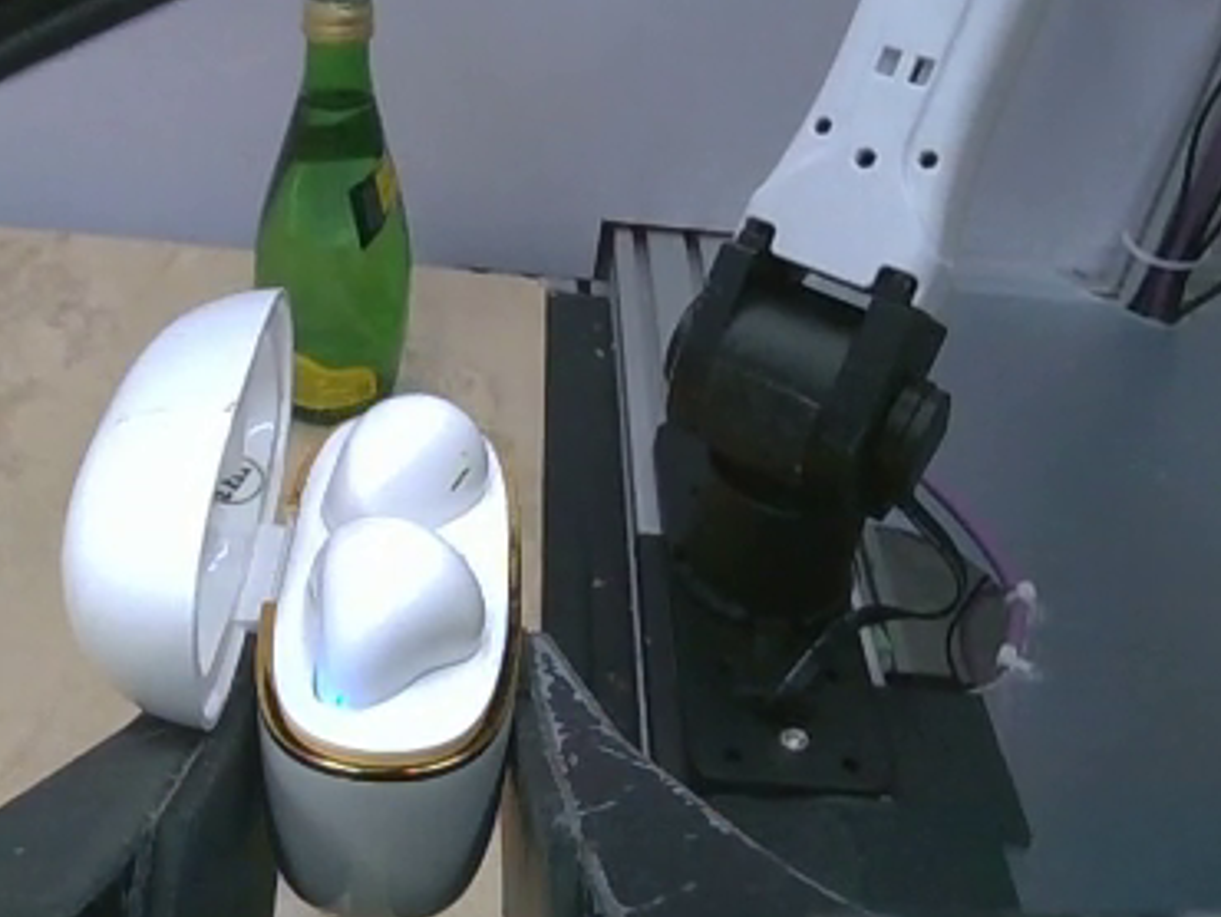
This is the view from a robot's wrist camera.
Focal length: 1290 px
d(the white charging case at 183,555, the earbud at 394,595) ... 18 mm
the earbud at 394,595 span across ... 15 mm
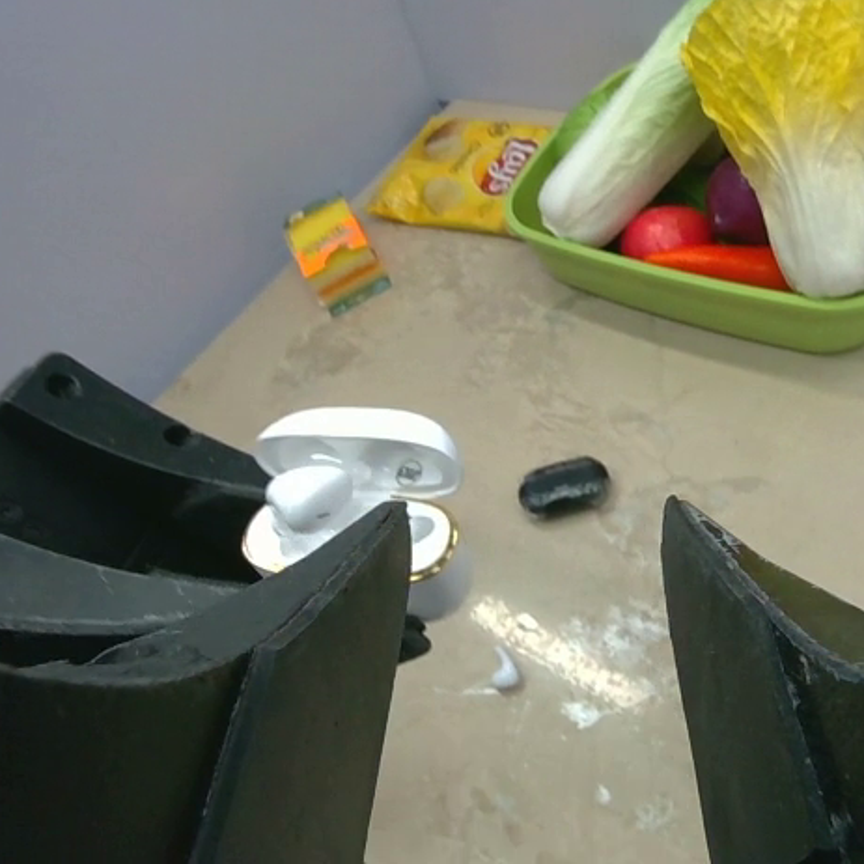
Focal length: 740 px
d(the white earbud at 306,495, the white charging case at 398,454) ... 23 mm
the white earbud at 306,495 span across ... 19 mm
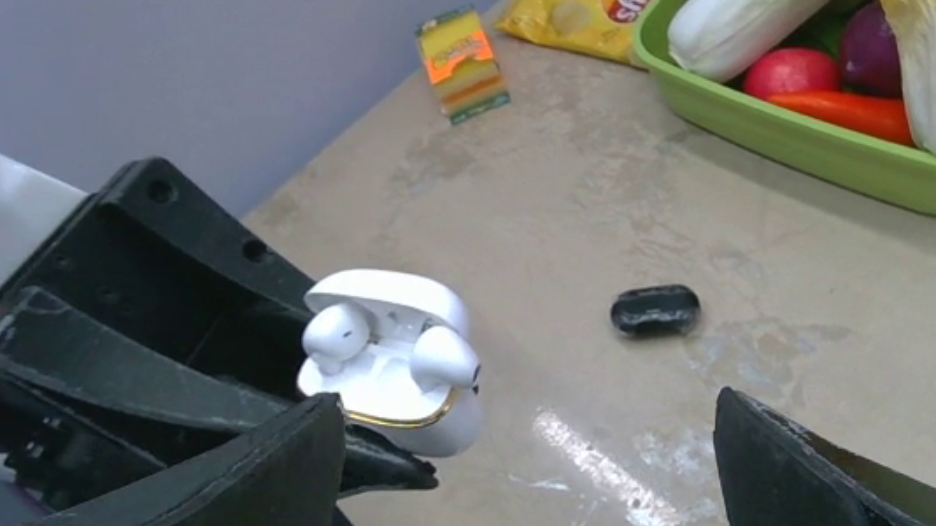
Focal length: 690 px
d(the green tray at 922,181, the red tomato at 786,71) ... 134 mm
